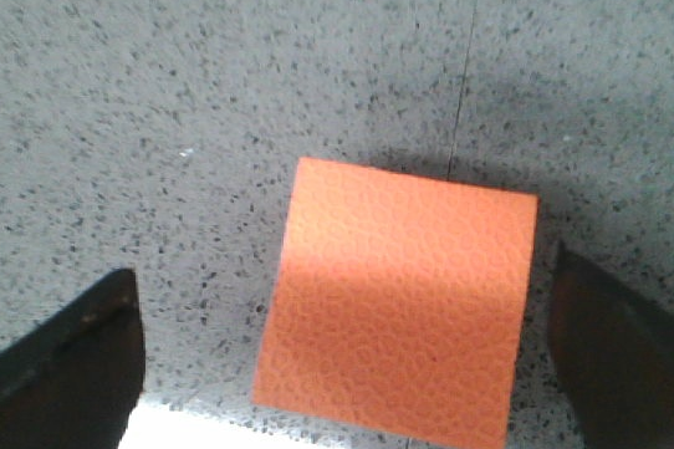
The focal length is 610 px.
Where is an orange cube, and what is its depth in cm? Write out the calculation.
Pixel: (392, 336)
Endpoints: (376, 428), (418, 178)
Size in the image = √((418 - 376)² + (428 - 178)²) = 254 px
Physical size ≈ 5.9 cm
Depth = focal length · physical size / size in the image = 610 · 5.9 / 254 = 14.2 cm
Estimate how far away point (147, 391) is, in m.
0.204
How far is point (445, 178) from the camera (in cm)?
21.6
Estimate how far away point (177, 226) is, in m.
0.218
